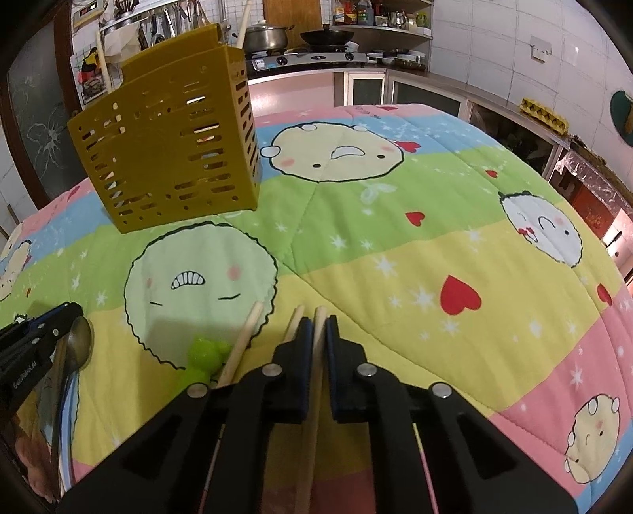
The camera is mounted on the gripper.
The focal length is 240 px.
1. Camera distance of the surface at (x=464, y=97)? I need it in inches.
33
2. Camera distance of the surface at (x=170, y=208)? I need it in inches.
7
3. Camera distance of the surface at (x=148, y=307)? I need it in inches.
5
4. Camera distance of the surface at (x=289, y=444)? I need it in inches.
3
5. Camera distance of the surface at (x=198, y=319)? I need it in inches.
5
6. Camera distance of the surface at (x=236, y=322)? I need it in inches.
5
